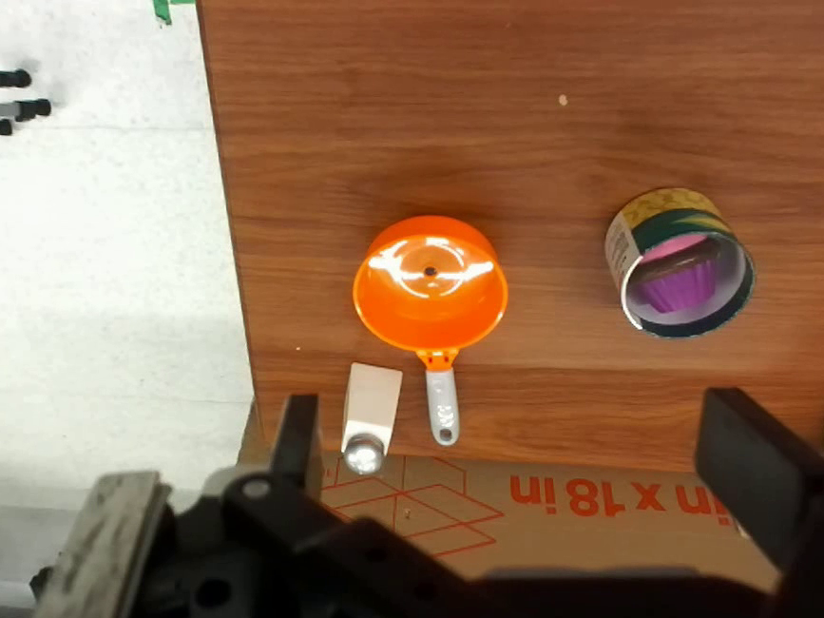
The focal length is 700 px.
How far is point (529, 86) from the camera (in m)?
0.367
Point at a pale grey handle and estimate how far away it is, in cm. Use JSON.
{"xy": [440, 378], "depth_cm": 44.4}
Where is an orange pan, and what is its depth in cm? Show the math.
Location: (428, 281)
Endpoints: (401, 347), (506, 283)
Size in pixels = √((506 - 401)² + (347 - 283)²) = 123 px
Real size ≈ 7.7 cm
Depth = focal length · real size / size in pixels = 700 · 7.7 / 123 = 43.8 cm
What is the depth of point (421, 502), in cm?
53.4
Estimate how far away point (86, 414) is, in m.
1.560
